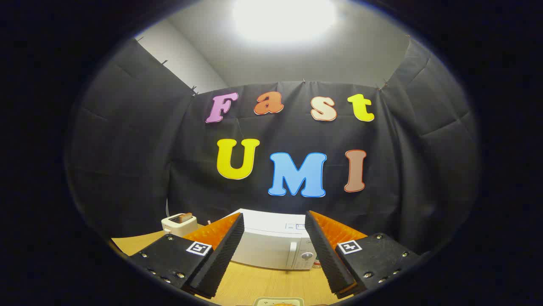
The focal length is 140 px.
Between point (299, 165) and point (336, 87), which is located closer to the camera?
point (299, 165)

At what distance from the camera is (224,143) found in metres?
0.914

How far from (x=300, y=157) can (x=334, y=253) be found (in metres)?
0.750

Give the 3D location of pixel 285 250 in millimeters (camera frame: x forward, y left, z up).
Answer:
(370, -35, -358)

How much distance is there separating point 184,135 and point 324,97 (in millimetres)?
1167

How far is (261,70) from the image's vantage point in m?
1.959

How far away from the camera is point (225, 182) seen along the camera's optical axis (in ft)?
2.798

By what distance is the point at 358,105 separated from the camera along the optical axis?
0.821 m

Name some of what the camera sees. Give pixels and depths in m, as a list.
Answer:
- microwave (271,249): 0.379 m

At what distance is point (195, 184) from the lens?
2.866ft

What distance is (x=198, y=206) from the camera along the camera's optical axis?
842 mm

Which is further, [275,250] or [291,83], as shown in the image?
[291,83]

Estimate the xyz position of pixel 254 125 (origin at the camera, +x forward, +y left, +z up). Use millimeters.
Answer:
(919, 144, 257)

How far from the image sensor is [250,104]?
3.200 feet

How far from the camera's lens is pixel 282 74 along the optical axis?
6.616 feet

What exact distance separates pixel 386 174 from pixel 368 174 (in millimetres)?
137

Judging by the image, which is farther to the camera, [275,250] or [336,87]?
[336,87]

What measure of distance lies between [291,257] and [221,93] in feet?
4.561
